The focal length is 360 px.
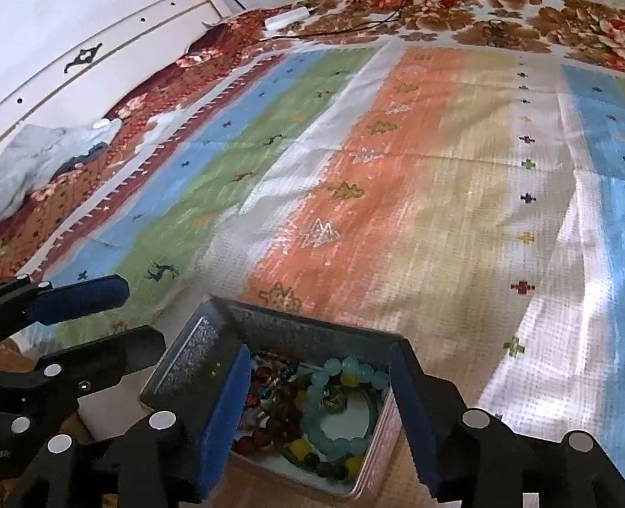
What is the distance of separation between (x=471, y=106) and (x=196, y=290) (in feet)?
1.409

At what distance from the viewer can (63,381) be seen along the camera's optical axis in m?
0.098

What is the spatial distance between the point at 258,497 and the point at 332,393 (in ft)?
0.286

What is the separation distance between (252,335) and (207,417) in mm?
177

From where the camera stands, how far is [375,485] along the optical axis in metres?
0.165

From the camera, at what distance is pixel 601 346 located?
0.648 ft

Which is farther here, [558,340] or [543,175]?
[543,175]

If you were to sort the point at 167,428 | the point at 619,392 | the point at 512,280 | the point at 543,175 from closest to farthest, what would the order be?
the point at 167,428
the point at 619,392
the point at 512,280
the point at 543,175

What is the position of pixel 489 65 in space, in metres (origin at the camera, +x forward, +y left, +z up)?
(0.536, -0.316, 0.344)

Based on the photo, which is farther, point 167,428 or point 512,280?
point 512,280

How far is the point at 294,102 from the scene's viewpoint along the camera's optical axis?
57.8 centimetres

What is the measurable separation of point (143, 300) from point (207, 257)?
80 mm

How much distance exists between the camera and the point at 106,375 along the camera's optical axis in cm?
11.3

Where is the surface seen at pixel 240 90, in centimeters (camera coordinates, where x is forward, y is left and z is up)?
(68.4, 14.9, 33.5)

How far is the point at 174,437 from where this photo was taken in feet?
0.226

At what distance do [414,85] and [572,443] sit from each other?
22.70 inches

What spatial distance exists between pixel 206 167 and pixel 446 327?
0.391m

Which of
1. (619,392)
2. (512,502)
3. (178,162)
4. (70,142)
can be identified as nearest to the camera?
(512,502)

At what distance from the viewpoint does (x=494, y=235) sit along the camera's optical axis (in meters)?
0.294

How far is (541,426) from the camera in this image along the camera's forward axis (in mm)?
177

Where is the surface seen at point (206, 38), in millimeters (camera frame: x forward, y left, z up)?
(1028, 360, 720)

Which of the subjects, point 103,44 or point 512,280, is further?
point 103,44

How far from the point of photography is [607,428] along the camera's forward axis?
0.158 metres
